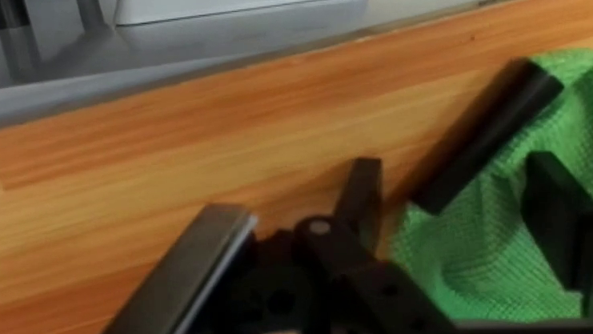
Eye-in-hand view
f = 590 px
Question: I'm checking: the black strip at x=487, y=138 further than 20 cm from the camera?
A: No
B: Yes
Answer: A

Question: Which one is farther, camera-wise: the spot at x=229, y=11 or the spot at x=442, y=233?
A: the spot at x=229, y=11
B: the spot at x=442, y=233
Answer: A

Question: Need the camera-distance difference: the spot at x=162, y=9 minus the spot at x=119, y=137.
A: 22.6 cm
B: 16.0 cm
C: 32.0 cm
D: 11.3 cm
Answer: D

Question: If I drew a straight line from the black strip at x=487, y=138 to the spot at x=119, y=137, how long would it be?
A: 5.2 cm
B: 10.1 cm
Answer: B

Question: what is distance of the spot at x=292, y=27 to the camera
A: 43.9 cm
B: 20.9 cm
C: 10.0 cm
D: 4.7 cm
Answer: B

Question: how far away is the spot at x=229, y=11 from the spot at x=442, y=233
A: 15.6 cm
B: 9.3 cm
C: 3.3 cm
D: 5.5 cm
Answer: A

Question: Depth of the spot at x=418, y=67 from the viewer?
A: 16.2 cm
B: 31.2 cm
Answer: A

